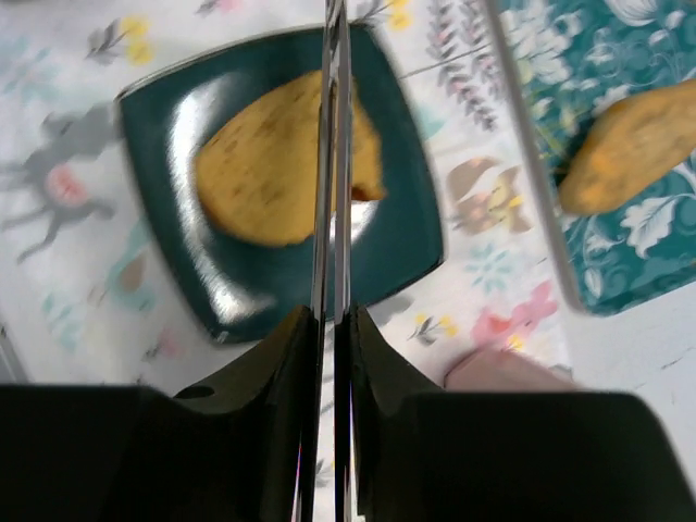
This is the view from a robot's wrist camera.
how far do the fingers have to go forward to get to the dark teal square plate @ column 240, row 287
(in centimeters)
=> About 8.4 cm along the axis.
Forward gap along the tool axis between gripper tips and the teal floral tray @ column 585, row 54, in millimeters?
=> 243 mm from the fingertips.
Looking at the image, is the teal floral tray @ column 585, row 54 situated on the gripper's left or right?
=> Hmm, right.
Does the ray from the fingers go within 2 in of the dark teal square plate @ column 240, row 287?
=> no
